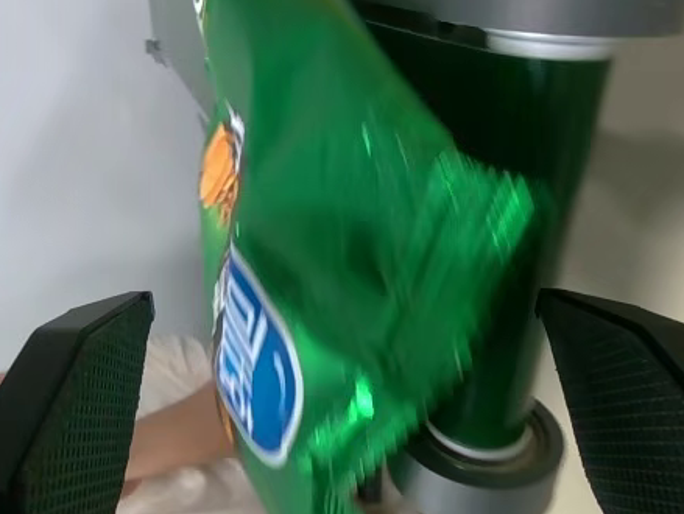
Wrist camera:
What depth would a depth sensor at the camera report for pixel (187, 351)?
807 mm
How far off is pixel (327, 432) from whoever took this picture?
97 mm
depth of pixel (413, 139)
80 mm
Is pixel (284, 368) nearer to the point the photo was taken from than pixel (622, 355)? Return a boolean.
false
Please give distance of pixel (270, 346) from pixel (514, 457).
57 mm
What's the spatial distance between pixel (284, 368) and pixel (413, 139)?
45 mm
